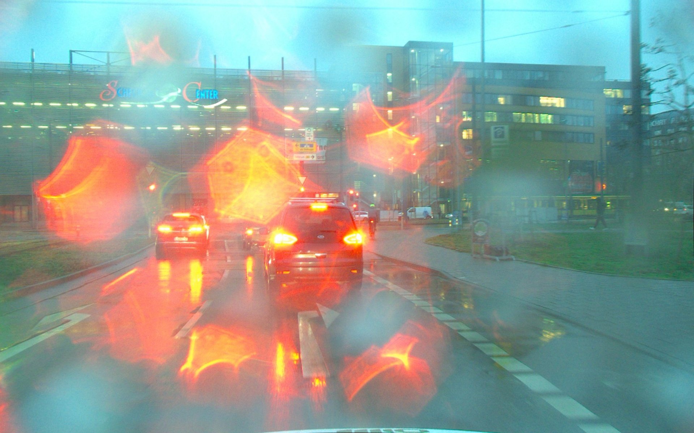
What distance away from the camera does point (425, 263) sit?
17.3 meters

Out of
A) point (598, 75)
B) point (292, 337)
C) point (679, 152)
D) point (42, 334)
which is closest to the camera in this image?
point (42, 334)

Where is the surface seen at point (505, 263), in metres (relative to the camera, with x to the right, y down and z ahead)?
(4.44, 1.40, 16.99)

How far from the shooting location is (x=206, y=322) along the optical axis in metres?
8.40

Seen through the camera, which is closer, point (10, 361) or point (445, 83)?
point (10, 361)

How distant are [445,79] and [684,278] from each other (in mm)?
8161

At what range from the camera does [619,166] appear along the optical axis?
53.1 feet

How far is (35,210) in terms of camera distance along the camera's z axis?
71.5 meters

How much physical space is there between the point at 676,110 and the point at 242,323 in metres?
11.2

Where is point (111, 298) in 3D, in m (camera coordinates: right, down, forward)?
(-4.37, 1.49, 10.57)

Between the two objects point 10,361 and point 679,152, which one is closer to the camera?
point 10,361

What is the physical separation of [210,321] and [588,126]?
12269mm

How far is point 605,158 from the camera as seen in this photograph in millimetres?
16313

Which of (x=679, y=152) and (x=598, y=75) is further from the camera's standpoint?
(x=598, y=75)

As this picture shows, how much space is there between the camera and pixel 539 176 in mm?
16838

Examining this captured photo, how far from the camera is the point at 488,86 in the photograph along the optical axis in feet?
55.2

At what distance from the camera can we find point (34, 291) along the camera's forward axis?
11103mm

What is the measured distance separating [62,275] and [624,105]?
49.0ft

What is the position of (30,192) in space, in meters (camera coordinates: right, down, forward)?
(-39.31, -2.33, 71.33)

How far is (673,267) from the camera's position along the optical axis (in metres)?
13.6

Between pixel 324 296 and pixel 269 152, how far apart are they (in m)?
30.6

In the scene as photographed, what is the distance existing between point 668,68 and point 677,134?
1.54 metres

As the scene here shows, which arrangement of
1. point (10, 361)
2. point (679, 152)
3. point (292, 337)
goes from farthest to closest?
point (679, 152) → point (292, 337) → point (10, 361)
